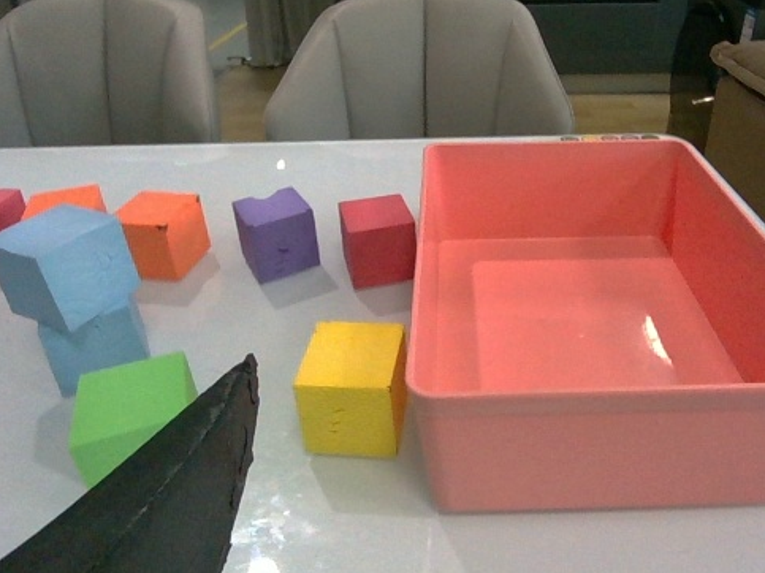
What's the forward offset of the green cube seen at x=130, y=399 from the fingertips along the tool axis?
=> Roughly 192 mm.
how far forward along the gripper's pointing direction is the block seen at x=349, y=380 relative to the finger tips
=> Roughly 208 mm.
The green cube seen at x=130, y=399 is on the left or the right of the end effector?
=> Left.
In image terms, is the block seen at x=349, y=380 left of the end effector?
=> Yes.
